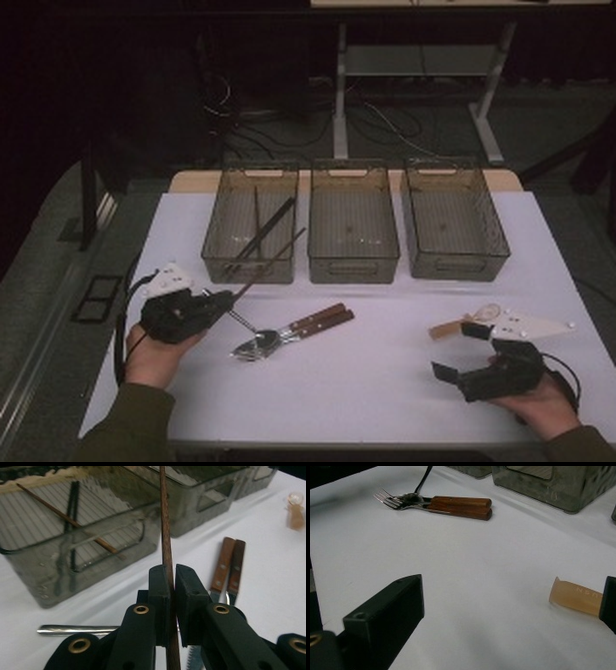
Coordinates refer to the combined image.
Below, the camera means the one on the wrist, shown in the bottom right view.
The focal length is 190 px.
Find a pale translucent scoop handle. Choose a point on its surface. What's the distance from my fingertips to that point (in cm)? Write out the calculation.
Where the fingertips would meet: pixel (506, 578), depth ~ 11.2 cm
Pale translucent scoop handle: pixel (574, 595), depth ~ 13.9 cm
Forward = object depth - fingertip depth = 13.9 - 11.2 = 2.7 cm
Right of the fingertips ~ 5.2 cm
Down from the fingertips ~ 1.4 cm
Straight-line distance = sqrt(forward**2 + right**2 + down**2) = sqrt(2.7**2 + 5.2**2 + 1.4**2) = 6.0 cm
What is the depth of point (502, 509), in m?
0.250
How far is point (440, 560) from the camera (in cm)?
20.2
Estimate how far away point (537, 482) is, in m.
0.231
